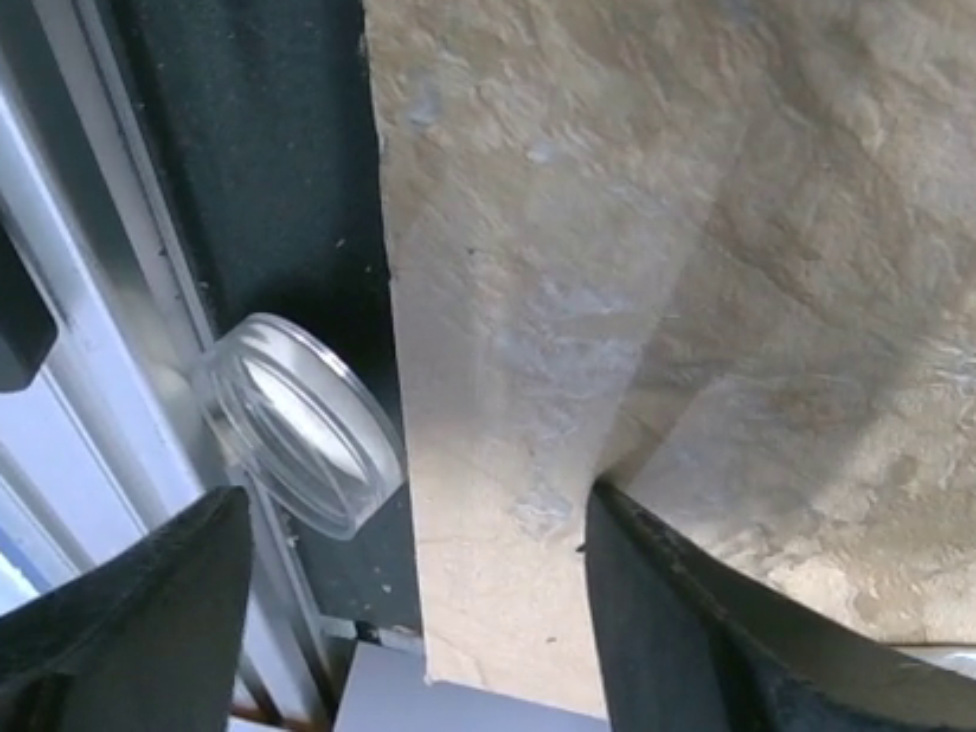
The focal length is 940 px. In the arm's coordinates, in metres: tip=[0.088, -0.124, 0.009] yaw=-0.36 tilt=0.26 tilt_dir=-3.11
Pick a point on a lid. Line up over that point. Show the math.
Lid: pixel (292, 413)
Going straight down, the gripper lands at: (424, 464)
Gap right in the image ≈ -0.023 m
Gap up in the image ≈ 0.002 m
Image right, in the arm's axes = (cos(yaw), sin(yaw)) = (cos(-0.36), sin(-0.36)) = (0.936, -0.352)
Image up, in the arm's axes = (-sin(yaw), cos(yaw)) = (0.352, 0.936)
Move = gap right × image right + gap up × image up = -0.023 × (0.936, -0.352) + 0.002 × (0.352, 0.936) = (-0.021, 0.010) m
Goal = tip + move = (0.088, -0.124) + (-0.021, 0.010) = (0.067, -0.114) m
Length of the move = √((-0.021)² + 0.010²) = 0.023 m
Lined up before moving (within 0.02 m)? 0.023 ≥ 0.02, so no
